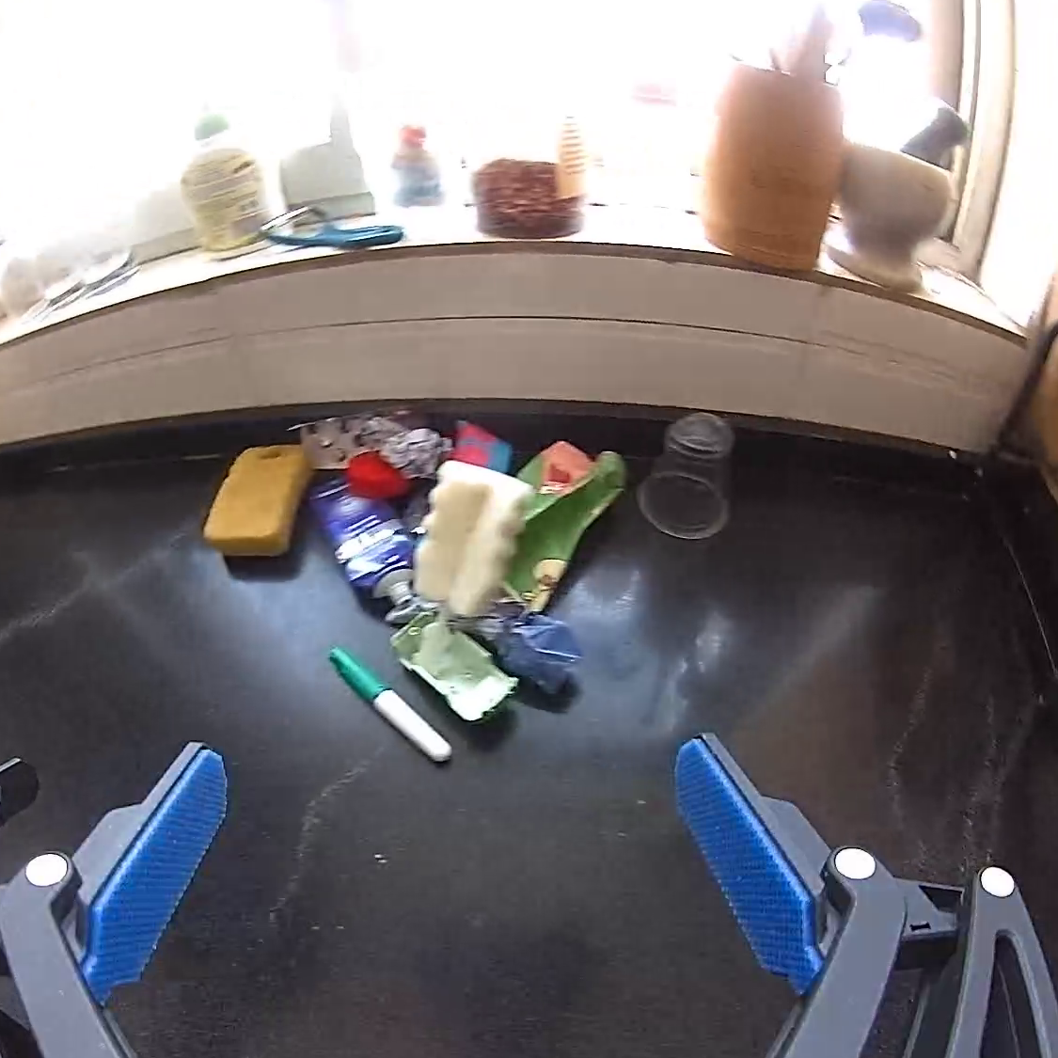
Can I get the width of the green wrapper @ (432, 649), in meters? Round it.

I'd estimate 0.04 m.

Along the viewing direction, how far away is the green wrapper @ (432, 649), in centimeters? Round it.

Somewhere near 33 cm.

